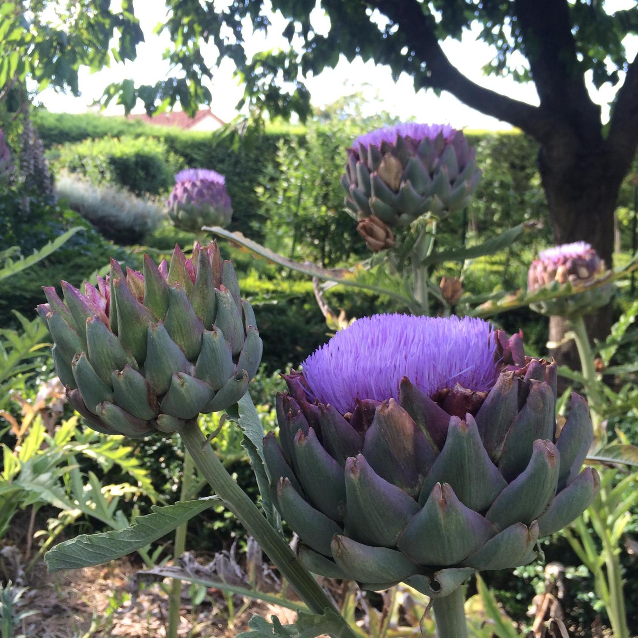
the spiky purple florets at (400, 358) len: 2.8 inches
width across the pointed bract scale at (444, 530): 1.1 inches
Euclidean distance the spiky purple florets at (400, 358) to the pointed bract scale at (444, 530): 2.6 inches
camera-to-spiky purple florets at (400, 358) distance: 13.1 inches
